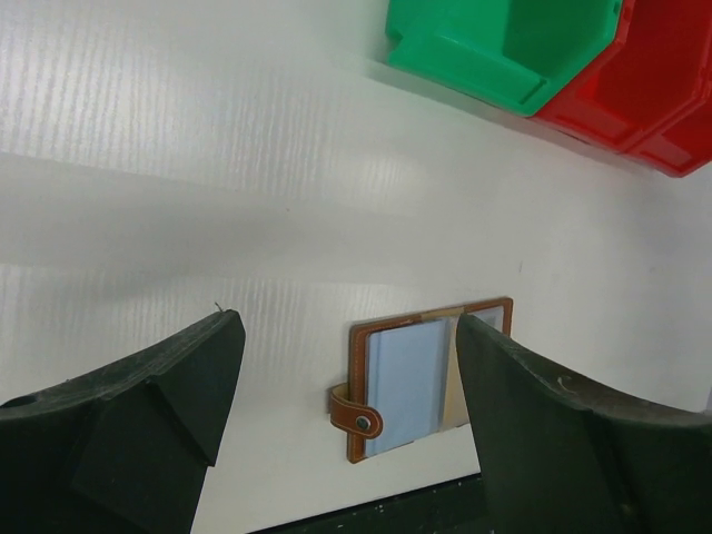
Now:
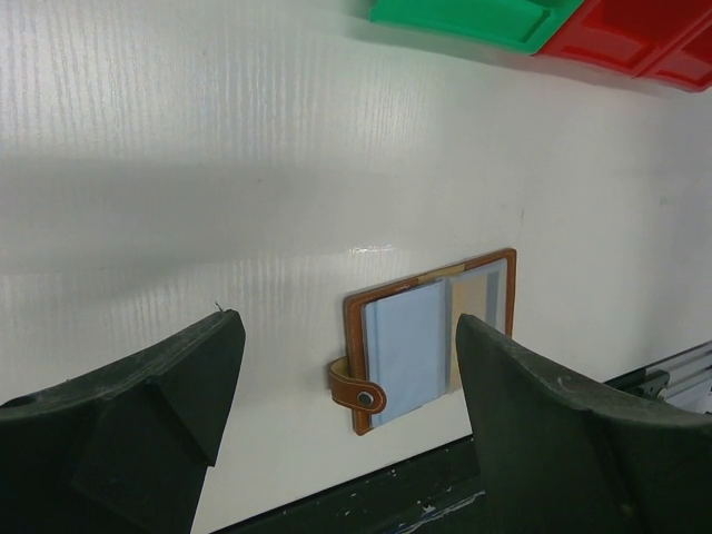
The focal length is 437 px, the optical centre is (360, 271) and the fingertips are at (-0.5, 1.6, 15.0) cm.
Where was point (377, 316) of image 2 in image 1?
[380, 346]
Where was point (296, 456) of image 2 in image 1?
[289, 477]
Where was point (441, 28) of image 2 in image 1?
[450, 83]
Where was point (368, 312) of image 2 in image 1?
[373, 341]
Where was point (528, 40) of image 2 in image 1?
[526, 103]
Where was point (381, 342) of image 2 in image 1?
[382, 371]
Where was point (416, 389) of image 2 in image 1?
[411, 422]
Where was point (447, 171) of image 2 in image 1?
[451, 219]
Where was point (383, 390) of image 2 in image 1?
[380, 416]
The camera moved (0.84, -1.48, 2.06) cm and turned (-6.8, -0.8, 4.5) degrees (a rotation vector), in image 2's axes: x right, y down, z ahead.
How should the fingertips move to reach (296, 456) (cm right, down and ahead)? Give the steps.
Match in image 1: (289, 477)
Lens distortion: small
Corrected for the turn = (289, 477) rotated by (6.8, 0.8, -4.5) degrees = (312, 421)
Shift in y = 421 - 456 = -35 px
Pixels from centre = 421 - 271 = 150 px
Depth = (focal length × move down - pixels from centre × move ahead) / shift = (437 × (-1.48) - 150 × 2.06) / (-35) = (-646.76 - 309) / (-35) = -955.76 / (-35) = 27.3 cm
Right of the camera ≈ -4.1 cm
Down from the camera ≈ 11.7 cm
Offset = (right, down, depth) - fingertips = (-4.1, 11.7, 27.3) - (-0.5, 1.6, 15.0) = (-3.6, 10.1, 12.3) cm
Is that point where the fingertips would close? no
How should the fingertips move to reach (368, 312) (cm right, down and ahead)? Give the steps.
Match in image 1: (373, 341)
Lens distortion: small
Corrected for the turn = (373, 341) rotated by (6.8, 0.8, -4.5) degrees = (382, 287)
Shift in y = 287 - 312 = -25 px
Pixels from centre = 287 - 271 = 16 px
Depth = (focal length × move down - pixels from centre × move ahead) / shift = (437 × (-1.48) - 16 × 2.06) / (-25) = (-646.76 - 32.96) / (-25) = -679.72 / (-25) = 27.2 cm
Right of the camera = (x - centre x) × depth / focal length = (368 - 360) × 27.2 / 437 = 0.5 cm
Down from the camera = (y - centre y) × depth / focal length = (312 - 271) × 27.2 / 437 = 2.6 cm
Offset = (right, down, depth) - fingertips = (0.5, 2.6, 27.2) - (-0.5, 1.6, 15.0) = (1.0, 1.0, 12.2) cm
Is that point where the fingertips would close? no
